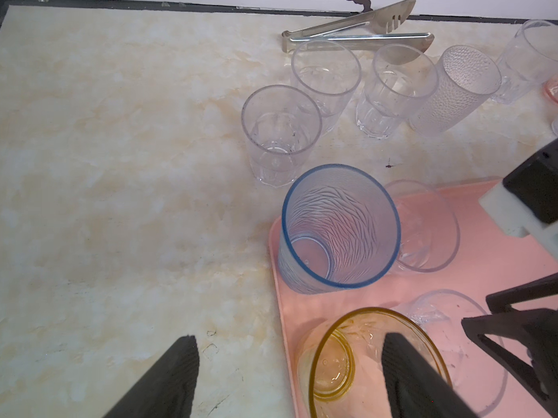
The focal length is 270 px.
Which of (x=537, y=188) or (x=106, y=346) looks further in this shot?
(x=106, y=346)

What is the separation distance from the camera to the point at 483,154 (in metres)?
0.392

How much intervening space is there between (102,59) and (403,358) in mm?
488

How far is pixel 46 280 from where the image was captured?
284 millimetres

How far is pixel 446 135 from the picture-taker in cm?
39.8

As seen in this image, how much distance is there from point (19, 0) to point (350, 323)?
64.7cm

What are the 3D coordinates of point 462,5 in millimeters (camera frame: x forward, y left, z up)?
(522, -377, 391)

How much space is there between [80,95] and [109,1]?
0.655 ft

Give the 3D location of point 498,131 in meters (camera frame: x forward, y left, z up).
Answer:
(0.410, -0.350, 0.115)

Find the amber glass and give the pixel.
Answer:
[341,369]

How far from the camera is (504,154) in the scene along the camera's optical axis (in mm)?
396

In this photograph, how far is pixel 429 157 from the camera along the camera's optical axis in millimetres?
382

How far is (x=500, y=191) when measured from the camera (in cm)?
15.0

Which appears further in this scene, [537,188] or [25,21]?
[25,21]

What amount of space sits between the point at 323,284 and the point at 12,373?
29.6 cm

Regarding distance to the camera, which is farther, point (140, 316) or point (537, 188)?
point (140, 316)

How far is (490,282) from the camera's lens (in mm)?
321

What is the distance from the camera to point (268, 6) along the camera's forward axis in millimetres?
483
